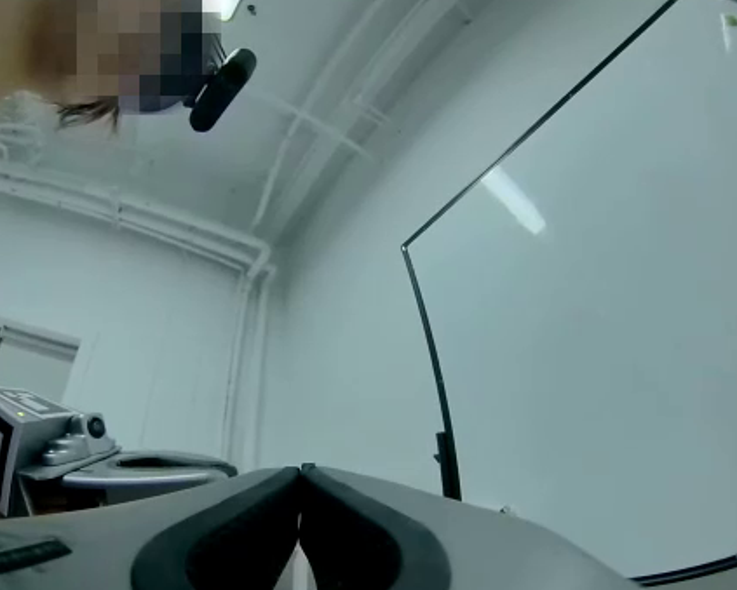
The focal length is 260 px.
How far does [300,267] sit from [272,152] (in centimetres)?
94.5

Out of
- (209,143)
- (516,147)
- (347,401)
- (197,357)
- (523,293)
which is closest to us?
(523,293)

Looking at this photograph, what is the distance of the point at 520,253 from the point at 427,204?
77.7 centimetres

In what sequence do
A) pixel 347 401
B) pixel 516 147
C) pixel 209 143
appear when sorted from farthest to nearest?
pixel 209 143
pixel 347 401
pixel 516 147

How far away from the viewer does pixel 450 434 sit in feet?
1.518

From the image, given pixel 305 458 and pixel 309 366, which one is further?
pixel 309 366

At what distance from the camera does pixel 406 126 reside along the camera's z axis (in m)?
1.497

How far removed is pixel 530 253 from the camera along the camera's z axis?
460 millimetres

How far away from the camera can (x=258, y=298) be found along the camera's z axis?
192.5 centimetres

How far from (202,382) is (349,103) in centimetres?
191.0

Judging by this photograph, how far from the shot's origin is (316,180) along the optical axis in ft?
6.731

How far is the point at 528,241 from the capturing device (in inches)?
18.40

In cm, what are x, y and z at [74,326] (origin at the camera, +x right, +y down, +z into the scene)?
(-171.1, 12.5, 93.9)

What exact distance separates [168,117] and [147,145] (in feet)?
0.990

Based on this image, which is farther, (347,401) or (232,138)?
(232,138)

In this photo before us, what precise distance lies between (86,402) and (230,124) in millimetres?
2084

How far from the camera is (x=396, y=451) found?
0.884 m

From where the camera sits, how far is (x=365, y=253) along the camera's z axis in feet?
4.739

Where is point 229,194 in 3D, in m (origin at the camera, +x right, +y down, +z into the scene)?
(-1.167, -0.924, 2.038)

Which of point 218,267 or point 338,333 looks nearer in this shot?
point 338,333

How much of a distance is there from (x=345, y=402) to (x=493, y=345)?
2.901 feet

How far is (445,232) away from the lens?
63.3cm

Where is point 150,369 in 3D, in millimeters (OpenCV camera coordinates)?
(-1258, 417, 1153)
